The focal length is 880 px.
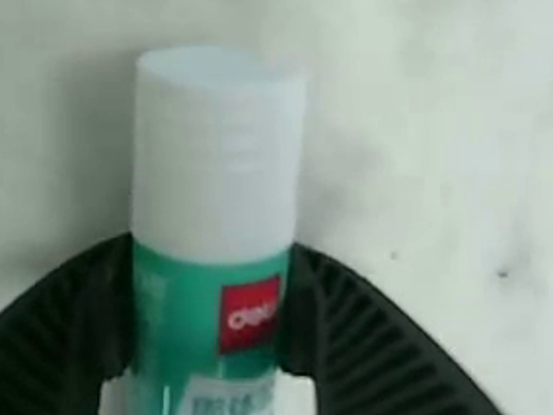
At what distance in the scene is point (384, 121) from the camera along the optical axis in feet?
0.402

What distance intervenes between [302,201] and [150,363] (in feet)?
0.101

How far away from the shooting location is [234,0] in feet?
0.381

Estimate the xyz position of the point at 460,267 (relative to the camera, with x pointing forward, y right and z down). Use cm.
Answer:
(13.0, 2.7, 0.9)

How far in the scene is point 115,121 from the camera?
0.121 m

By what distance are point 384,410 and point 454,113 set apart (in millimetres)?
45

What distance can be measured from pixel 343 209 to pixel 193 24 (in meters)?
0.034

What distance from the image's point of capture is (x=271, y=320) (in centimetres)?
11.8

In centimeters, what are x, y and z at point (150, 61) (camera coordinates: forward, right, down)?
(11.2, -1.6, -1.9)

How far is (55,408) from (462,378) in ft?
0.149

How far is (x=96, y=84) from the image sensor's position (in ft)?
0.389

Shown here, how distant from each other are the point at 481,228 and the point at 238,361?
0.040m

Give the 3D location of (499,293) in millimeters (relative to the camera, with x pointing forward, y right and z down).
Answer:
(132, 33, 12)

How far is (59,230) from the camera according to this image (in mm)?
124

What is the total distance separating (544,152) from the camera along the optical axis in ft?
0.413

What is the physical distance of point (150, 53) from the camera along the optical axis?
0.377 ft

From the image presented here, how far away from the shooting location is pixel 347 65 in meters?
0.120
